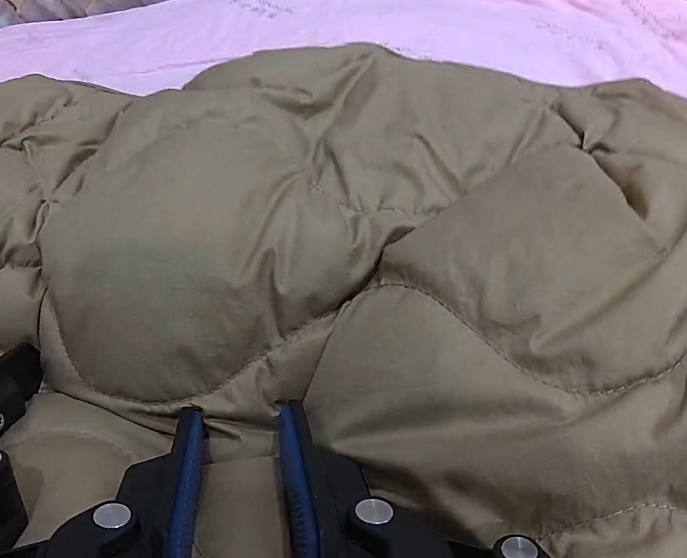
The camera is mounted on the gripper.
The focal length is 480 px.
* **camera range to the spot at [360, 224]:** 5 in.
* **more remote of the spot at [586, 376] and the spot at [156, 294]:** The spot at [156, 294].
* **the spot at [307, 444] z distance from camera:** 4 in.
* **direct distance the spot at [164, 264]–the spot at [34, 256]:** 2 in.
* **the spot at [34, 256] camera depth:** 5 in.
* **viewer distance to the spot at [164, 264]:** 4 in.
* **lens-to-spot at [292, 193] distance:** 5 in.
